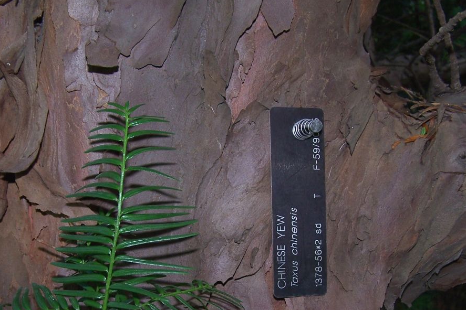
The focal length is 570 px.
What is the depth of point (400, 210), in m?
0.28
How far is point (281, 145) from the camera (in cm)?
26.4
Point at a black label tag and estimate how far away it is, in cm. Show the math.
Position in the image: (298, 203)
Edges: (295, 109), (300, 296)
Size in pixels = √((300 − 295)² + (296 − 109)²) = 187 px
Physical size ≈ 8.8 cm
Depth = focal length × physical size / size in pixels = 570 × 8.8 / 187 = 26.8 cm
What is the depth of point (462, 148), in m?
0.28
